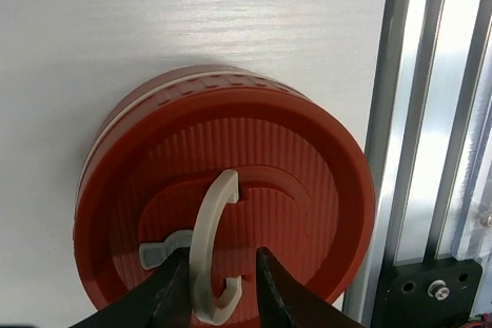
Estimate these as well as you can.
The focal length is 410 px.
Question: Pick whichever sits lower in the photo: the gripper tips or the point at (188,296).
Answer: the point at (188,296)

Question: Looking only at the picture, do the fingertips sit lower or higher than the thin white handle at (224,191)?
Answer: lower

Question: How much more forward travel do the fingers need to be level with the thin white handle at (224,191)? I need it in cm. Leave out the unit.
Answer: 1.0

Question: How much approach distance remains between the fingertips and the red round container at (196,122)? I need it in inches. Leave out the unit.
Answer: 1.0

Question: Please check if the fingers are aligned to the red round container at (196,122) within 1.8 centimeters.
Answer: nope

